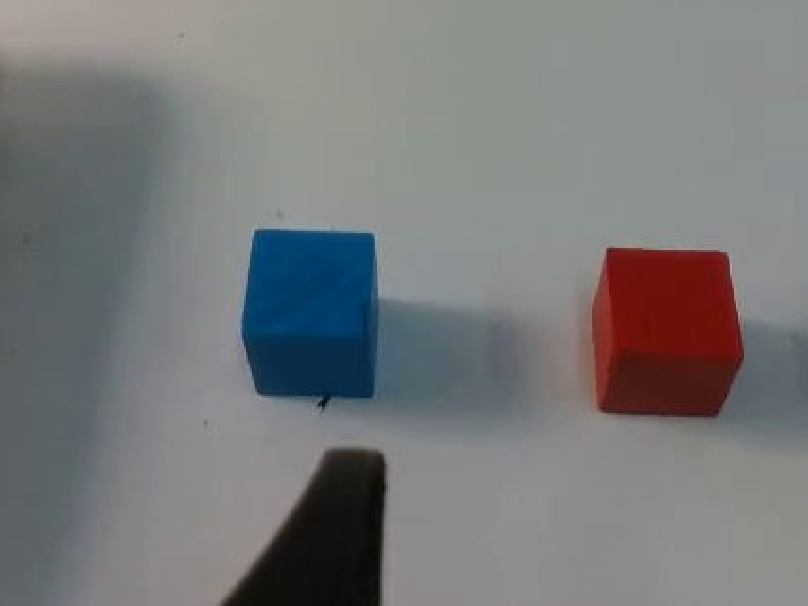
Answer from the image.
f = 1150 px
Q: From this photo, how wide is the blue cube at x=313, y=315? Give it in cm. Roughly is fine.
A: Side to side, the width of the blue cube at x=313, y=315 is about 5 centimeters.
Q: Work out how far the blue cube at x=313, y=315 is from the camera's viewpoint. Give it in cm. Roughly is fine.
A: The range from the camera to the blue cube at x=313, y=315 is 42 centimeters.
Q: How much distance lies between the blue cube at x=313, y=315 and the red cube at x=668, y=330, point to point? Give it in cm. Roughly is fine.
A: As the crow flies, the blue cube at x=313, y=315 to the red cube at x=668, y=330 is 13 centimeters.
